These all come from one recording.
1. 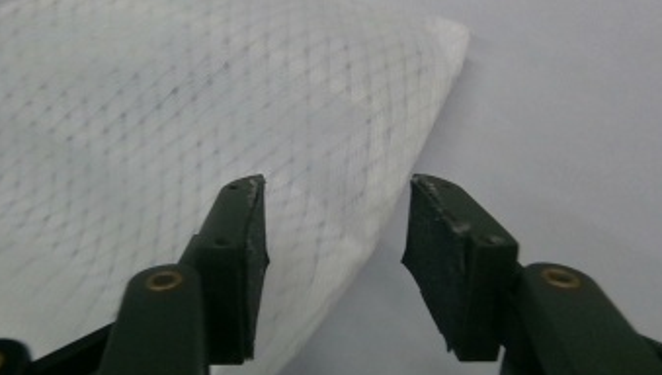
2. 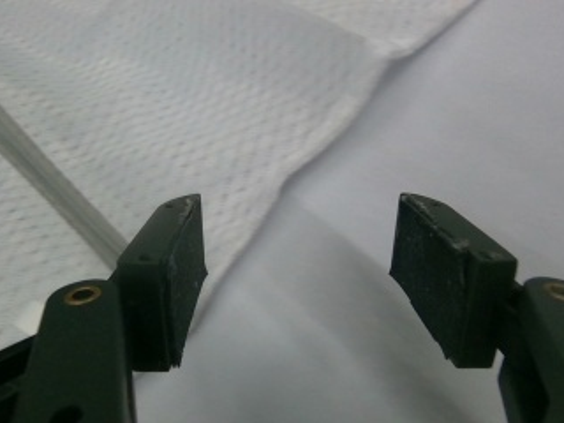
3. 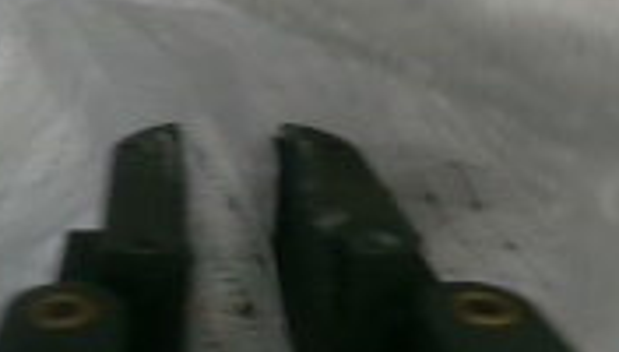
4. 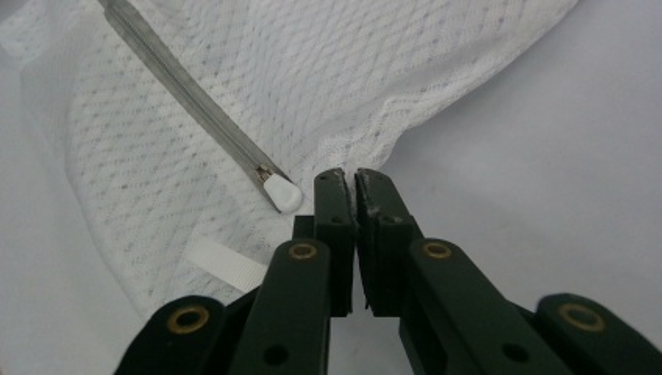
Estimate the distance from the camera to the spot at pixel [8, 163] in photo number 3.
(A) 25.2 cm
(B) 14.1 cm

B

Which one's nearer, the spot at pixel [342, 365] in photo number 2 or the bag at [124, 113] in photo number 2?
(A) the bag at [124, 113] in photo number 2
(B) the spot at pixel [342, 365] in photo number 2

B

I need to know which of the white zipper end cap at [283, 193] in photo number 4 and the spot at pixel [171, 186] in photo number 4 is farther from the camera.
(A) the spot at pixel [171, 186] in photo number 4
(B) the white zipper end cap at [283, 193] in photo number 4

A

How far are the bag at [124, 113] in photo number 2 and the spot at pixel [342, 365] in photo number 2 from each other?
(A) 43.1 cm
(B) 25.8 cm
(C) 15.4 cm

C

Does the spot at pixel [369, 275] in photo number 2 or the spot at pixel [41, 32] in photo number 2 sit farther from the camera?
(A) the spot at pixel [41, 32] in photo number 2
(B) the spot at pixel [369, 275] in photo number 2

A

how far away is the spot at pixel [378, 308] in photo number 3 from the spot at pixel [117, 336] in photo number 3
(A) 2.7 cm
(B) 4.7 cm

A

